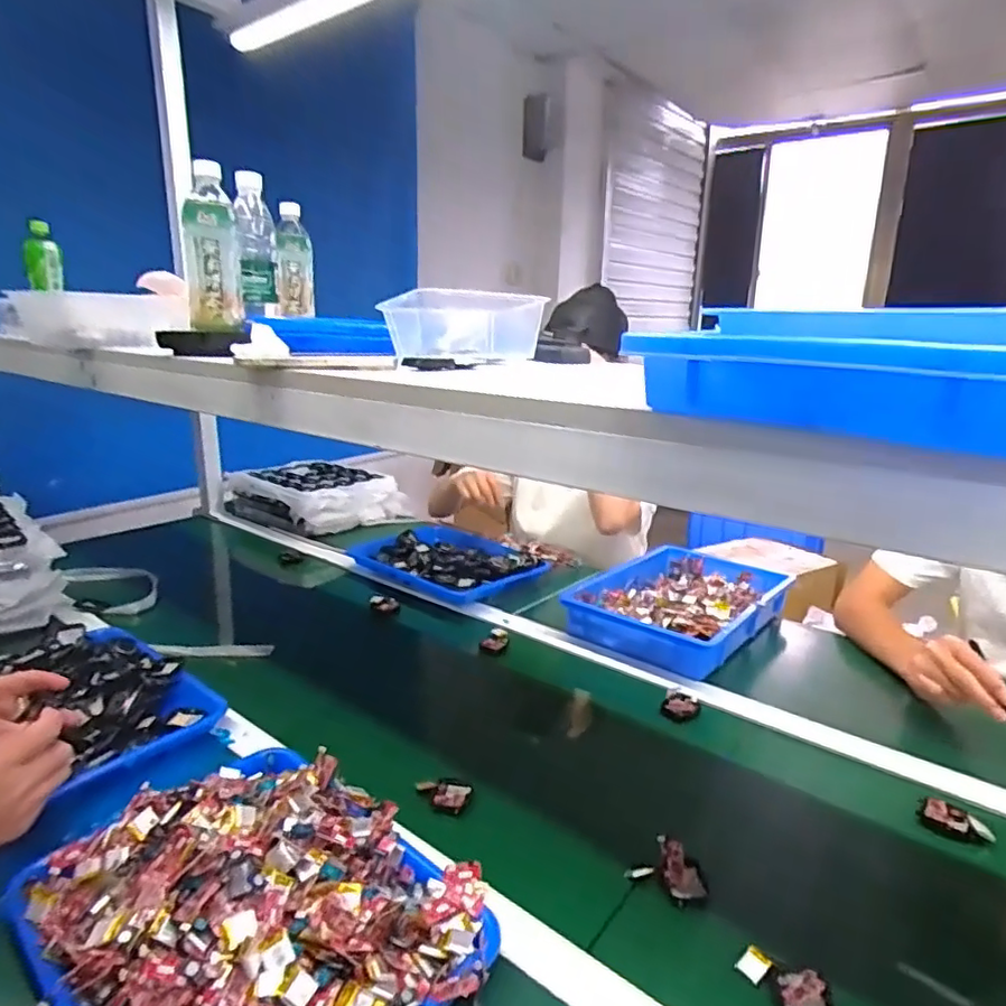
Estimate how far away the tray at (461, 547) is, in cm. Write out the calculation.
Edges: (348, 551), (549, 568)
Physical span ≈ 38.5 cm
Span in pixels = √((549 - 348)² + (568 - 551)²) = 202 px
Focal length ≈ 670 px
Depth = focal length · physical span / span in pixels = 670 · 38.5 / 202 = 127.7 cm
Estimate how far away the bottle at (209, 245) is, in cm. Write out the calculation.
Edges: (202, 159), (218, 332)
Physical span ≈ 21.1 cm
Span in pixels = √((218 - 202)² + (332 - 159)²) = 174 px
Depth = focal length · physical span / span in pixels = 670 · 21.1 / 174 = 81.2 cm
